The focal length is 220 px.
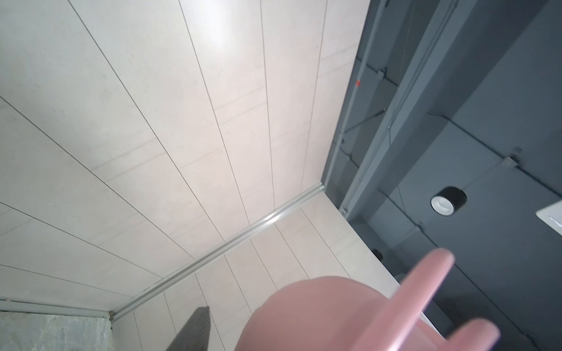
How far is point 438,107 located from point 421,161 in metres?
0.639

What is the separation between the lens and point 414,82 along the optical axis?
2.096m

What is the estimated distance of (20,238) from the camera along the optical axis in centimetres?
36.2

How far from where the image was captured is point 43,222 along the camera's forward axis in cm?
37.2

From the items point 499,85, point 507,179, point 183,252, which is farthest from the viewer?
point 507,179

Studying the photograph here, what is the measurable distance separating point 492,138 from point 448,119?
37.5 centimetres

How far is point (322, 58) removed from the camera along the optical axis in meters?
0.513

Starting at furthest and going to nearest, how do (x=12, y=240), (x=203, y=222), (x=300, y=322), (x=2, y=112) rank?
(x=203, y=222) > (x=12, y=240) > (x=2, y=112) > (x=300, y=322)

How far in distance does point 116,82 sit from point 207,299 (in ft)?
2.388

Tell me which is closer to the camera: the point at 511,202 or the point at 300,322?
the point at 300,322

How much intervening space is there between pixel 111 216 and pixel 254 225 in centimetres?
52.6

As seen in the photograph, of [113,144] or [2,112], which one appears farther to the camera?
[113,144]

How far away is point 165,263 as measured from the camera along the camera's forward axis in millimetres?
721

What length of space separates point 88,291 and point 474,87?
2.843 m

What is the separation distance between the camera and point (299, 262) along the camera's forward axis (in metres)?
0.845

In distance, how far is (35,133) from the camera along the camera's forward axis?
0.938ft

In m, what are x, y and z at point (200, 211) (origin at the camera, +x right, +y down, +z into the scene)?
(-0.246, 0.102, 0.637)

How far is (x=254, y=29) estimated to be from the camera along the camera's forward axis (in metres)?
0.385

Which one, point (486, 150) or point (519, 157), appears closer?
point (519, 157)

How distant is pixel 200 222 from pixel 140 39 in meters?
0.498

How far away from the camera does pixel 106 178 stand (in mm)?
396

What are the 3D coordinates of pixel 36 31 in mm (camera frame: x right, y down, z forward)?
(-280, -155, 234)

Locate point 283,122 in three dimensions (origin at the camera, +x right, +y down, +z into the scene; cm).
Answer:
(0.2, -12.5, 58.3)
